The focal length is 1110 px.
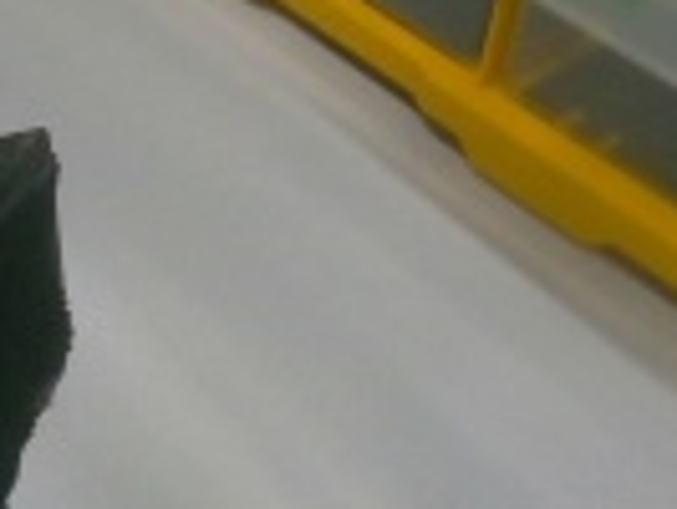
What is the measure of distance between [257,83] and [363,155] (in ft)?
0.166

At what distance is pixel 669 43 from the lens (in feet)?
0.698

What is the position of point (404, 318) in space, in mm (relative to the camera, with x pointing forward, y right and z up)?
(321, 20, -18)

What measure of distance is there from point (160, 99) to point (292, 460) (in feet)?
0.490

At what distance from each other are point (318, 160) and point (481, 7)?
0.242 feet

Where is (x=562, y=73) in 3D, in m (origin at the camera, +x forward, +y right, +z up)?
(0.341, 0.071, 0.057)

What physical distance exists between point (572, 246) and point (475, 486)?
0.320 ft

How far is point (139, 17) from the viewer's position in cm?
41.1

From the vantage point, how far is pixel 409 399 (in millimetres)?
300

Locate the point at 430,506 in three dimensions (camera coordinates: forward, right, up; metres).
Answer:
(0.278, 0.023, -0.061)

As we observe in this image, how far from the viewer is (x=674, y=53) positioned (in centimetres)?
21.3

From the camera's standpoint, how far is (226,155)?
1.188 ft

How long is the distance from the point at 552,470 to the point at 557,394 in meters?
0.025

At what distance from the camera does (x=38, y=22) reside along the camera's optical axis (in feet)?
1.317

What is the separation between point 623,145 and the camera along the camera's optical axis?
0.335 m

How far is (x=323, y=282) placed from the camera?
32.7cm

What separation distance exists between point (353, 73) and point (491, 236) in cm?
9.2

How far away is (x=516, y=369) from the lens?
0.312 meters
